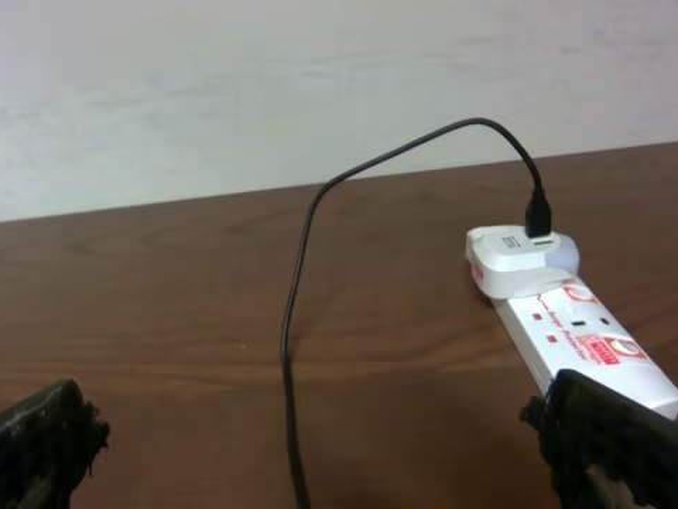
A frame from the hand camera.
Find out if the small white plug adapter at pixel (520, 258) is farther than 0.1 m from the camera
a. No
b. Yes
b.
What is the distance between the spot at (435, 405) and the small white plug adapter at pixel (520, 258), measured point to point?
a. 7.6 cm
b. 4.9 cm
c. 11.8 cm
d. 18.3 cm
c.
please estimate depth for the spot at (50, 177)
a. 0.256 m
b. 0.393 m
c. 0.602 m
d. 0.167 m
c.
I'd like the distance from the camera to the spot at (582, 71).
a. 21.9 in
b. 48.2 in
a.
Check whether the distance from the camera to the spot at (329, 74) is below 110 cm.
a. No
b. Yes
b.
